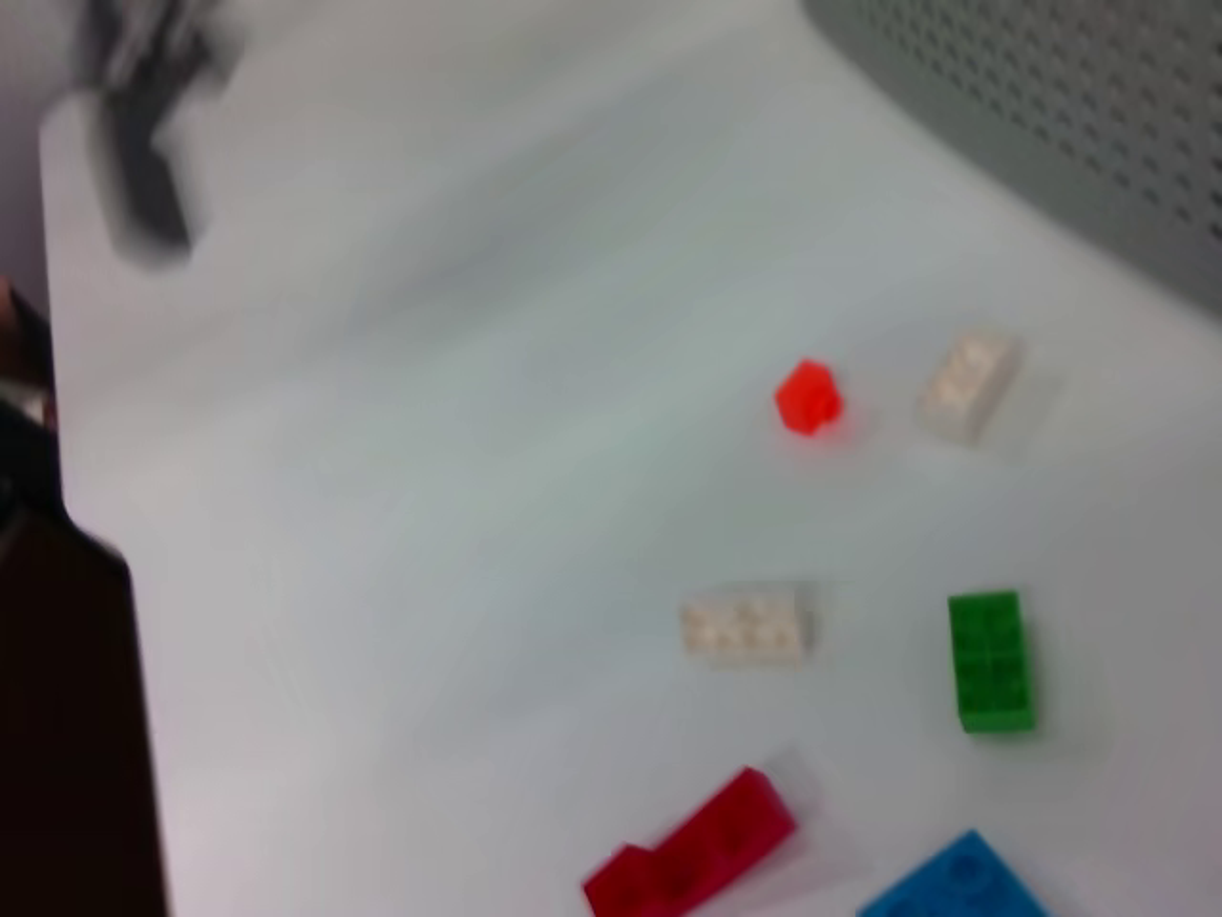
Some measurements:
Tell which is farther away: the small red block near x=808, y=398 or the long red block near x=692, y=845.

the small red block

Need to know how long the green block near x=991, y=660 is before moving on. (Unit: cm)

3 centimeters

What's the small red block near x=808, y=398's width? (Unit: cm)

2 centimeters

